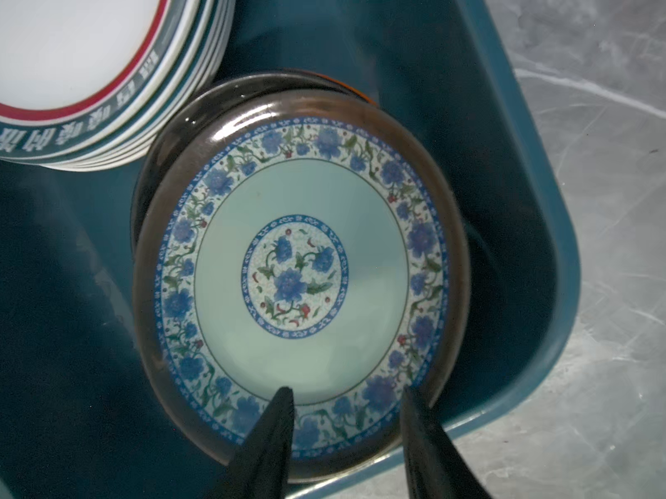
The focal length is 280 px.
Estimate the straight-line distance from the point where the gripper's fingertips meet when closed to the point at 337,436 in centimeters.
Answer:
2.4

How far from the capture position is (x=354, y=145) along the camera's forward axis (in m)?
0.119

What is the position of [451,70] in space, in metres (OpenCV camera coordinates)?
(0.044, -0.062, 0.100)

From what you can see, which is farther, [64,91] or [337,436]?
[64,91]

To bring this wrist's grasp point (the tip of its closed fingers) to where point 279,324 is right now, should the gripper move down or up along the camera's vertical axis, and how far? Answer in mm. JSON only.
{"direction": "up", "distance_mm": 18}

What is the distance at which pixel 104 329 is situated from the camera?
0.182 m

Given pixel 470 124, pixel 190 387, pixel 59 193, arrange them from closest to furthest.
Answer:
pixel 470 124 < pixel 190 387 < pixel 59 193

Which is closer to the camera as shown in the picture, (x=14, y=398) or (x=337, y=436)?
(x=337, y=436)

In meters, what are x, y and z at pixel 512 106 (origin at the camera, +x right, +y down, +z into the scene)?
(0.055, -0.041, 0.081)

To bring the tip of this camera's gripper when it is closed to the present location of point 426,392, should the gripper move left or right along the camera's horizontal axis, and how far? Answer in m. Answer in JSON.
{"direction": "right", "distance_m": 0.030}

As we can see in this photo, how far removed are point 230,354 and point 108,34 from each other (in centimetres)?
15.0

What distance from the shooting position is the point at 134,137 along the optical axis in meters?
0.138

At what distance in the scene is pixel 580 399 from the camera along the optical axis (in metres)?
0.164

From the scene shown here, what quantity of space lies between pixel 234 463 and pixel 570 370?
0.633 ft

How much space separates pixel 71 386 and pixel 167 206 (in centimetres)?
11.5

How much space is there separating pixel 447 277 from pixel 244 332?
89mm

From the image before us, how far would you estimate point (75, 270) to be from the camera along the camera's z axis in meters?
0.180

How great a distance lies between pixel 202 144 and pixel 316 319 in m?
0.085

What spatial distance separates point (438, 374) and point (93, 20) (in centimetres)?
21.3

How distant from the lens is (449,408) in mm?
102

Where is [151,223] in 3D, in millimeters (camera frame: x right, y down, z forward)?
(-78, -11, 126)

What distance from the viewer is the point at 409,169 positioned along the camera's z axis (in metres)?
0.115

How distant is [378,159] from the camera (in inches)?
4.62

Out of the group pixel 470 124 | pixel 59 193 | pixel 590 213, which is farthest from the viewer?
pixel 59 193

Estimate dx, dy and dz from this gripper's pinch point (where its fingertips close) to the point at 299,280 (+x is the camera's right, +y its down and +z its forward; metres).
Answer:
(-0.020, -0.036, 0.029)

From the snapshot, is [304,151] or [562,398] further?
[562,398]

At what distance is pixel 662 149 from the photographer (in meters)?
0.140
